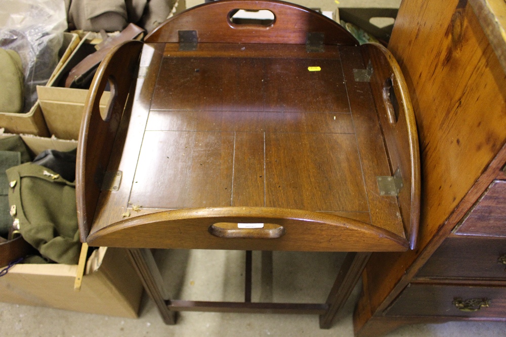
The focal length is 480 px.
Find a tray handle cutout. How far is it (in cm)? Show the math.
Location: (251, 18)
Endpoints: (226, 18), (275, 18)
Apparent size = 275 - 226 = 49 px
Actual size ≈ 12.9 cm
Distance = focal length · actual size / apparent size = 480 · 12.9 / 49 = 126.4 cm
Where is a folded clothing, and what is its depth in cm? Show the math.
Location: (45, 211)
Endpoints: (22, 164), (70, 263)
Apparent size = √((70 - 22)² + (263 - 164)²) = 110 px
Actual size ≈ 23.1 cm
Distance = focal length · actual size / apparent size = 480 · 23.1 / 110 = 100.8 cm
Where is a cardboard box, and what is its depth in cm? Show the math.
Location: (67, 98)
Endpoints: (57, 137), (86, 34)
Apparent size = √((86 - 57)² + (137 - 34)²) = 107 px
Actual size ≈ 25.6 cm
Distance = focal length · actual size / apparent size = 480 · 25.6 / 107 = 114.8 cm
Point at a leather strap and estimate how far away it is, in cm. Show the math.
Location: (99, 55)
Endpoints: (65, 85), (135, 25)
Apparent size = √((135 - 65)² + (85 - 25)²) = 92 px
Actual size ≈ 22.7 cm
Distance = focal length · actual size / apparent size = 480 · 22.7 / 92 = 118.4 cm
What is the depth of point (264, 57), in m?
0.959
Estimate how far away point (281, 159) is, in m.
0.821
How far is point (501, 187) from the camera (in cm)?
66.7
